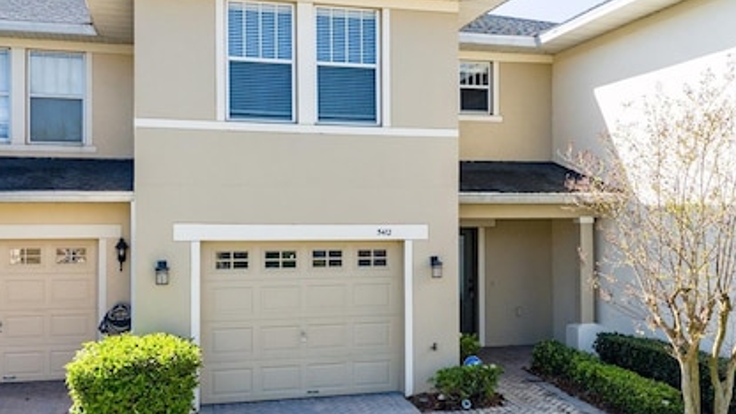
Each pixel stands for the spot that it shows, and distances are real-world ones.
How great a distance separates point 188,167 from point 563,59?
8.09 metres

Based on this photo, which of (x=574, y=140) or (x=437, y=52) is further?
(x=574, y=140)

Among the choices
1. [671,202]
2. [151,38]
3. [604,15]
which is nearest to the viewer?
[671,202]

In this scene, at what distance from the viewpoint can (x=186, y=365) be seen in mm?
8957

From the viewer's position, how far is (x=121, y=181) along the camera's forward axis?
39.4 ft

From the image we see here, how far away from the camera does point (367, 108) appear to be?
11217mm

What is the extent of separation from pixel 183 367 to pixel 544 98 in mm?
9489

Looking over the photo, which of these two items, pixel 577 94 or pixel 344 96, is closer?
pixel 344 96

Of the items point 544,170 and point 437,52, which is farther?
point 544,170

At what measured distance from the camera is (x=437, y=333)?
1122 centimetres

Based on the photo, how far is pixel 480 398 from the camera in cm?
1055

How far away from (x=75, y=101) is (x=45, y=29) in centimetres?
131

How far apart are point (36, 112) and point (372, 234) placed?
6597mm

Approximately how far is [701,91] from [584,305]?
448cm

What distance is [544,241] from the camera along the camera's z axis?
49.8 ft

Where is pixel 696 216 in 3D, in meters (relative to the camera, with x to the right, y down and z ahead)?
(3.68, 0.11, 8.20)

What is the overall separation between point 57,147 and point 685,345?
426 inches

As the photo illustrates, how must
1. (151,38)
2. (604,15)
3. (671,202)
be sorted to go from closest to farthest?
(671,202) < (151,38) < (604,15)

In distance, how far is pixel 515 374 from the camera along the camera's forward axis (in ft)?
41.0

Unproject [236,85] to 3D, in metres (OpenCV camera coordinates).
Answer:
(-1.86, -1.71, 10.78)

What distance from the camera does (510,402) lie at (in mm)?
10666

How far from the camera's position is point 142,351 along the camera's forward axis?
8897 millimetres

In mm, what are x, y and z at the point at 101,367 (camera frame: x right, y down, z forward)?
(-3006, 1817, 8542)
